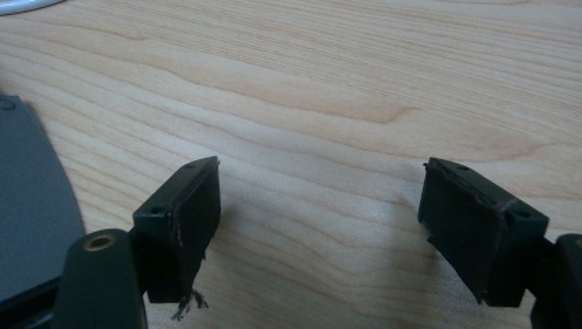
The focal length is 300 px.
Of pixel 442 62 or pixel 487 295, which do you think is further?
pixel 442 62

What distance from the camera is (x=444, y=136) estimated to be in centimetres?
12.2

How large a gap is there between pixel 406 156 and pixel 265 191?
5.7 cm

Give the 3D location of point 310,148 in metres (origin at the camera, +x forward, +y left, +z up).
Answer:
(0.120, -0.008, 0.006)

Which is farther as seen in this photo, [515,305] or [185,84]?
[185,84]

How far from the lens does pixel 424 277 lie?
97 millimetres

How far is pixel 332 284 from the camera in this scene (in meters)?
0.096

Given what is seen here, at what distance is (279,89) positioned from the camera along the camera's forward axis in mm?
135

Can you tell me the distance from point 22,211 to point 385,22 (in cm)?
17.9

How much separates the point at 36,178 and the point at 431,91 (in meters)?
0.167

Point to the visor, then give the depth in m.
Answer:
(28, 206), 0.108 m

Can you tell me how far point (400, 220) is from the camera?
0.349 ft

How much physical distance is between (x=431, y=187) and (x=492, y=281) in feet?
0.094

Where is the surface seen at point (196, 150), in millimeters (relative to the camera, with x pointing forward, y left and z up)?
(120, 38, 6)

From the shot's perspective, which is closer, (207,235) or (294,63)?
(207,235)

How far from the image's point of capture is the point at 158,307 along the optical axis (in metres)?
0.082

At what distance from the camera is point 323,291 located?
0.095 meters

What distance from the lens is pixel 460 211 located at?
0.244 feet
